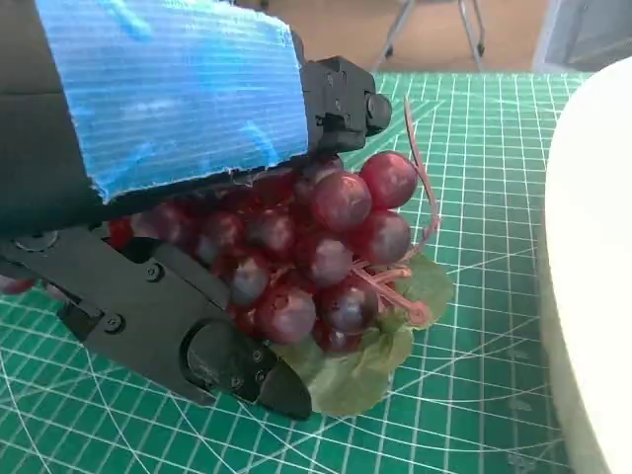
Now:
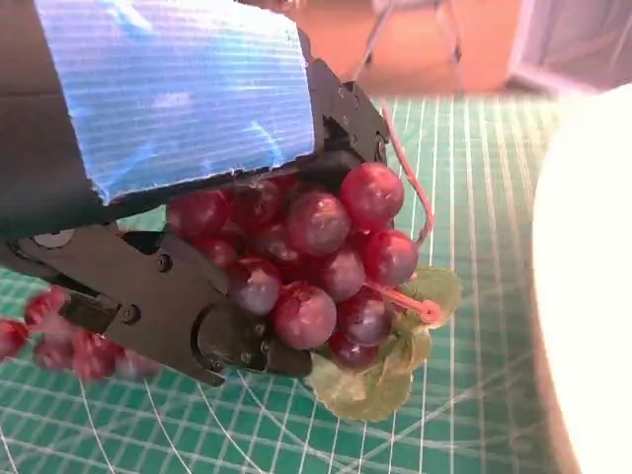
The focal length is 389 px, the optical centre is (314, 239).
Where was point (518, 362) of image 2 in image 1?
[523, 327]
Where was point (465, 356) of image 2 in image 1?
[469, 321]
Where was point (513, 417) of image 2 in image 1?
[514, 379]
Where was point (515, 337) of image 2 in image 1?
[522, 302]
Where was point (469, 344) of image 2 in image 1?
[473, 307]
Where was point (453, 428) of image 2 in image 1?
[452, 388]
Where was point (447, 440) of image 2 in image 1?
[445, 399]
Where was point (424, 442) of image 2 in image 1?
[421, 399]
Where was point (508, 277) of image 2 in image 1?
[518, 245]
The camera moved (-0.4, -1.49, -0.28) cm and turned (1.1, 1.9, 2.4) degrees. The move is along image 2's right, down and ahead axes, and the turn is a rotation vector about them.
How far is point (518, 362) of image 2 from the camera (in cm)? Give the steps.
In image 1: (523, 327)
Lens distortion: small
Without the rotation = (523, 327) rotated by (-1.1, -1.9, -2.4) degrees = (511, 325)
Disparity in y = 325 − 362 = -37 px
Pixels from centre = 325 − 239 = 86 px
Depth = (focal length × move down − pixels from centre × move ahead) ÷ disparity = (389 × (-1.49) − 86 × (-0.28)) ÷ (-37) = (-579.61 − (-24.08)) ÷ (-37) = -555.53 ÷ (-37) = 15.0 cm
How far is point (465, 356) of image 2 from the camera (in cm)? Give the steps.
In image 1: (469, 321)
Lens distortion: small
Without the rotation = (469, 321) rotated by (-1.1, -1.9, -2.4) degrees = (458, 321)
Disparity in y = 321 − 356 = -35 px
Pixels from centre = 321 − 239 = 82 px
Depth = (focal length × move down − pixels from centre × move ahead) ÷ disparity = (389 × (-1.49) − 82 × (-0.28)) ÷ (-35) = (-579.61 − (-22.96)) ÷ (-35) = -556.65 ÷ (-35) = 15.9 cm
